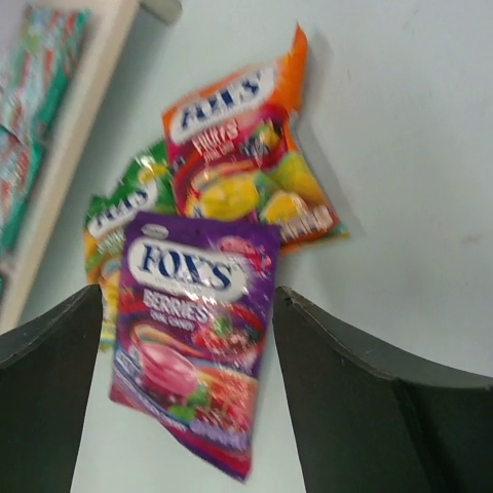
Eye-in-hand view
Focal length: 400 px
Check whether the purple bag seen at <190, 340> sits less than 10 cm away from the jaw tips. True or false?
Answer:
False.
